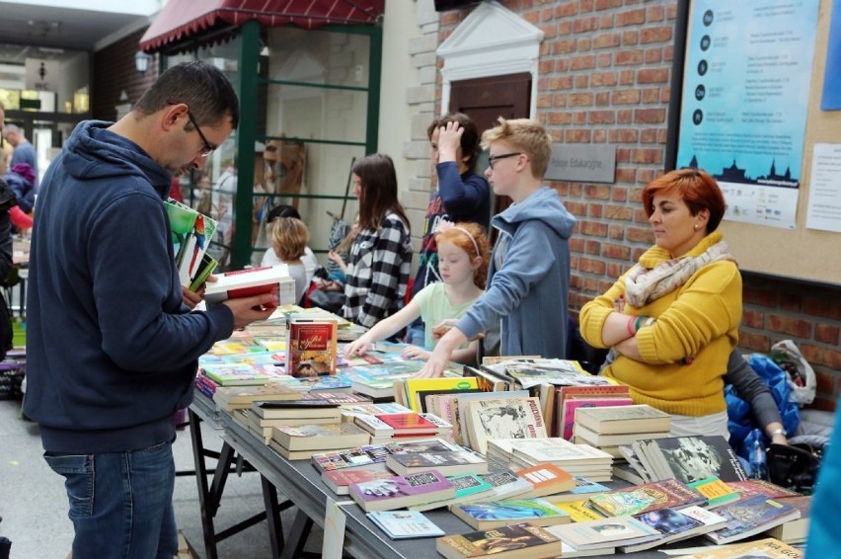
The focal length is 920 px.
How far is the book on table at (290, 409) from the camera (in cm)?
269.9
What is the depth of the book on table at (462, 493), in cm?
222.5
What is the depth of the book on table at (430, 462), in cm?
235.7
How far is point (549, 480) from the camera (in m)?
2.314
